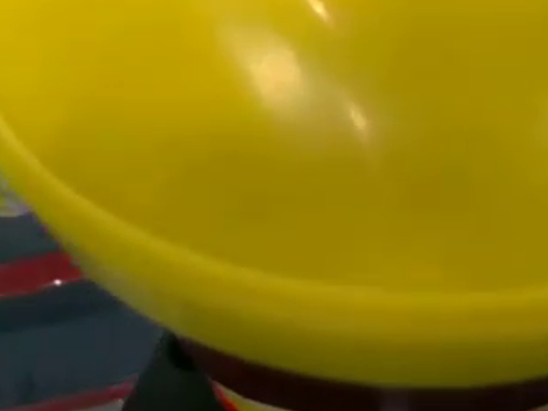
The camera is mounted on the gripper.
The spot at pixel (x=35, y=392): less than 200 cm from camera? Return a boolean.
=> True
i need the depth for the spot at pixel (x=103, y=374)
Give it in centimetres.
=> 96.9 cm
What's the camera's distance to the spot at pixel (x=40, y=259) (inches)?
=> 25.4 in
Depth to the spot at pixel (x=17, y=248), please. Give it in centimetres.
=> 64.7 cm
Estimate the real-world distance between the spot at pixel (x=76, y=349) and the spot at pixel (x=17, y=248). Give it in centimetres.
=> 39.4 cm
